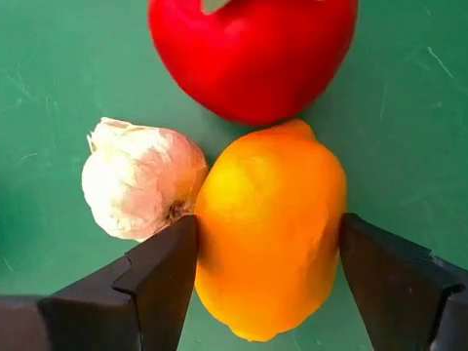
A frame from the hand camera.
Query: Robot, how far up or down in your own frame do you need to shift to line up with the white garlic bulb at (149,147), in meters? No need to be exact.
Result: About 0.03 meters up.
Query: left/right + up/down from the tool axis to the red fruit at (280,71)
(in meters) No need to be exact.
Result: 0.00 meters to the right and 0.05 meters up.
Query: How far does the white garlic bulb at (149,147) sit to either side of the jaws, in meters? No need to be exact.
Result: It's 0.04 meters to the left.
